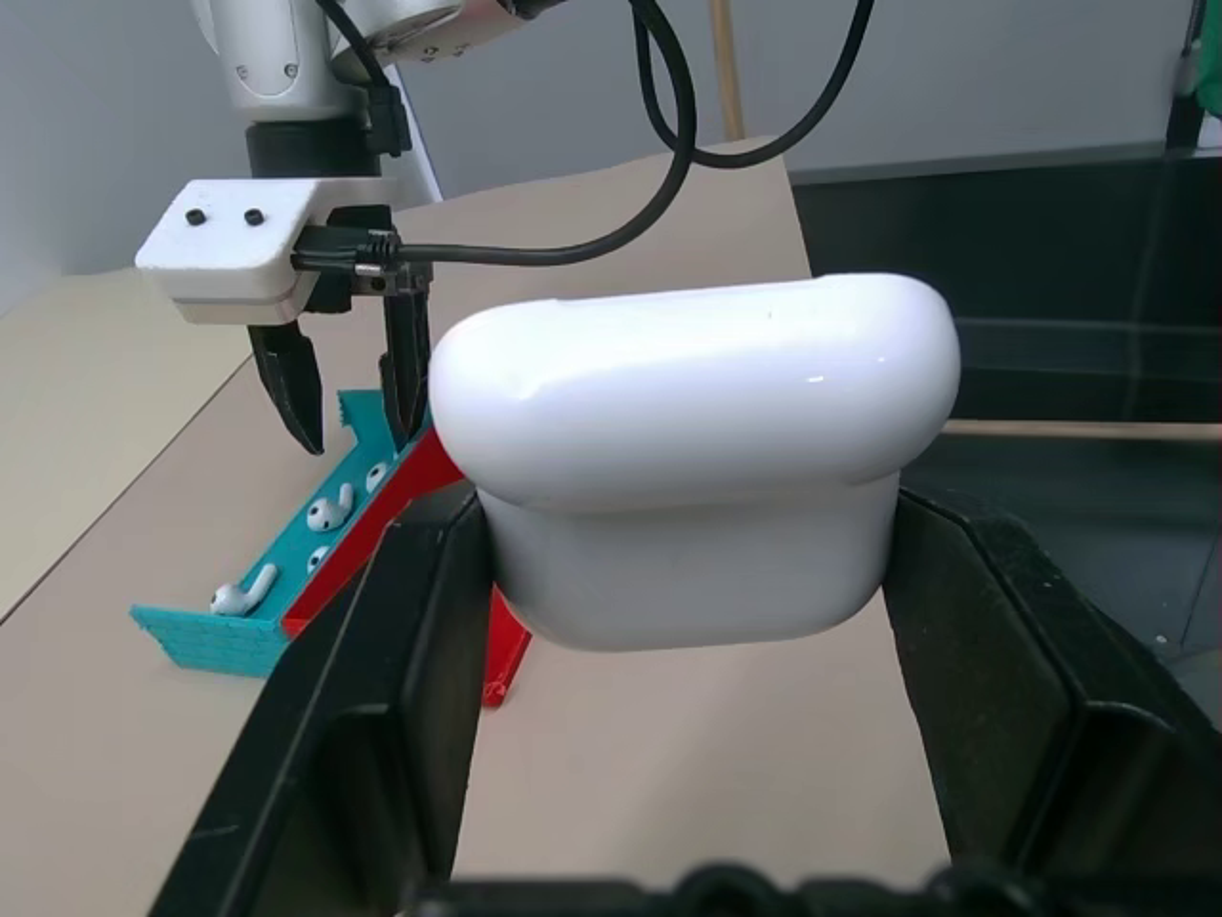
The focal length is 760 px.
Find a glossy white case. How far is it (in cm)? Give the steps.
Position in the image: (684, 459)
Edges: (478, 485), (923, 447)
Span in the image = √((923 − 478)² + (485 − 447)²) = 447 px
Physical span ≈ 4.4 cm
Distance from the camera = focal length × physical span / span in the image = 760 × 4.4 / 447 = 7.5 cm
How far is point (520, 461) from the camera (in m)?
0.072
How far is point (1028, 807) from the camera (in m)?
0.065
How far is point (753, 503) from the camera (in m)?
0.083
